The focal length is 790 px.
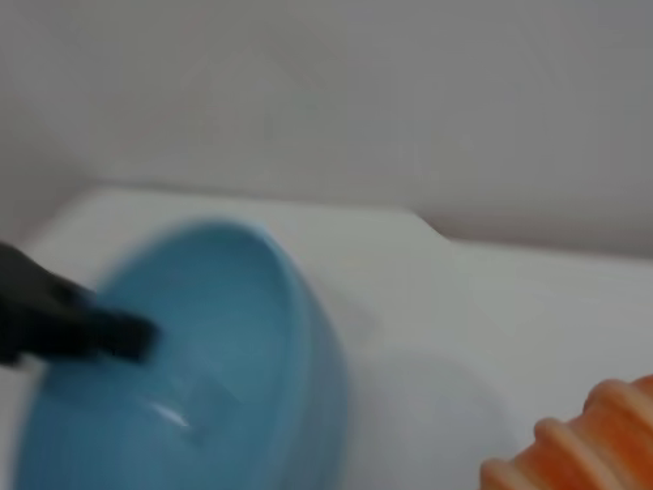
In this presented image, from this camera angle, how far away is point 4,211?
881mm

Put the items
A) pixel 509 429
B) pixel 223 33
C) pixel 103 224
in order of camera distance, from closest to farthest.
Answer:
pixel 509 429, pixel 223 33, pixel 103 224

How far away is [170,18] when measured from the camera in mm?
535

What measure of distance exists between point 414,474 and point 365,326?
11.4cm

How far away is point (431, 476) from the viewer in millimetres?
365

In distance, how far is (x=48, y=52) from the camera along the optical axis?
64.9 cm

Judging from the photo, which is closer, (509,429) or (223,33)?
(509,429)

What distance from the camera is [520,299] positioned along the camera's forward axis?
430 mm

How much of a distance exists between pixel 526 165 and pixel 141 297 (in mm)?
224

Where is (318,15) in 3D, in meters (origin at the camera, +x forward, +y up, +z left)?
(0.458, 0.133, 0.005)

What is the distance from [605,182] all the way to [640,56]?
8.5 cm

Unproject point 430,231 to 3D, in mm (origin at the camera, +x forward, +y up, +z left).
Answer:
(512, 9, -68)

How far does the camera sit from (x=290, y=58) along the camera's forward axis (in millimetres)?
497

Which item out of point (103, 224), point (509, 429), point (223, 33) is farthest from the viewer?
point (103, 224)

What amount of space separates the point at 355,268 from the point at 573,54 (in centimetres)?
19.7

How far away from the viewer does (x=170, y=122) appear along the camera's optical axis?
2.071ft

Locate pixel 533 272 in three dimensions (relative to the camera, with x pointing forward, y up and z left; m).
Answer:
(0.442, -0.015, -0.117)

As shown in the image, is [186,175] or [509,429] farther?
[186,175]

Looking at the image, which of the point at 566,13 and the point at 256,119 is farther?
the point at 256,119

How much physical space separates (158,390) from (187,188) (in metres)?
0.348

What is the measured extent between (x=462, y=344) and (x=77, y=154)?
1.555ft

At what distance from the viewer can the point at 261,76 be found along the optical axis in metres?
0.526

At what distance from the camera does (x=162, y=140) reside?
0.658 m
